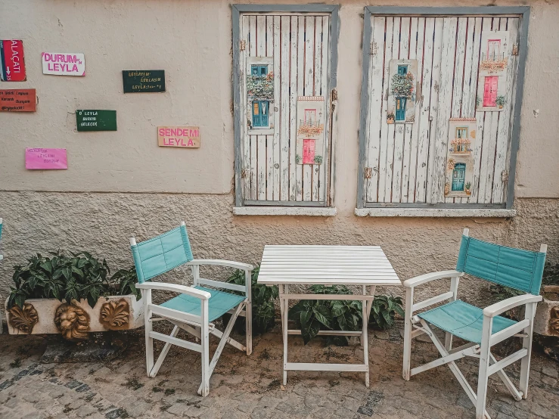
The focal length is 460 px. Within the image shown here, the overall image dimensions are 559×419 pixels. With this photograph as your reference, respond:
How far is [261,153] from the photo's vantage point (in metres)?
4.40

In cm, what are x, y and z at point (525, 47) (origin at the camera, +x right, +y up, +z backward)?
(221, 146, -411)

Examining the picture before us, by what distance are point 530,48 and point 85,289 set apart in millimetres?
4438

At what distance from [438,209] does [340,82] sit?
5.00 ft

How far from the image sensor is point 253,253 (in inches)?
180

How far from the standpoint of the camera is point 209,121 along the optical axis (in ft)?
14.3

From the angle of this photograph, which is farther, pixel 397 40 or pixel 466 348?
pixel 397 40

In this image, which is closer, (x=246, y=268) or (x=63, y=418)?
(x=63, y=418)

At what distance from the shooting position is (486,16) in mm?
4098

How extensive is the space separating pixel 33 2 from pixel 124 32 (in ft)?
2.83

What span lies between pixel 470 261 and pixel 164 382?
2.58 metres

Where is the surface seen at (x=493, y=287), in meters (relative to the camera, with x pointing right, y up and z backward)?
(2.10, -0.77, -4.48)

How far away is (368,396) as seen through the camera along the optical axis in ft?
11.1

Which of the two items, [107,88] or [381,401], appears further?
[107,88]

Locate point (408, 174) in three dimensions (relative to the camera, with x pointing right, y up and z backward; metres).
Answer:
(1.23, 0.34, -4.38)

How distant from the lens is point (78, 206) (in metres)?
4.50

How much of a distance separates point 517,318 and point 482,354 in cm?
163

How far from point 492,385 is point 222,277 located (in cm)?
257

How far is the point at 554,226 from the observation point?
174 inches

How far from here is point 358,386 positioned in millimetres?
3514

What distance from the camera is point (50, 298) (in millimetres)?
3840
